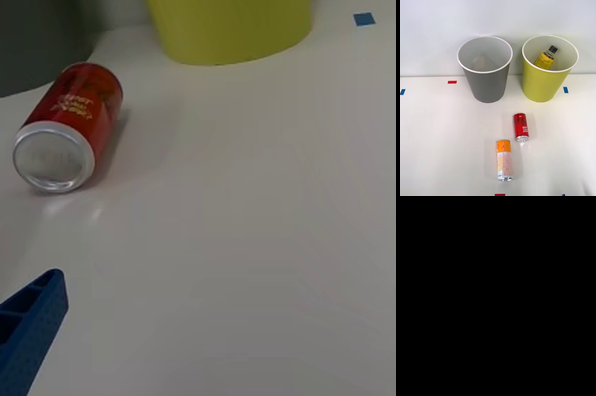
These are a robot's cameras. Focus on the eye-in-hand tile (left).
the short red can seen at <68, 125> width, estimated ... 5 cm
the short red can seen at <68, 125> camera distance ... 34 cm
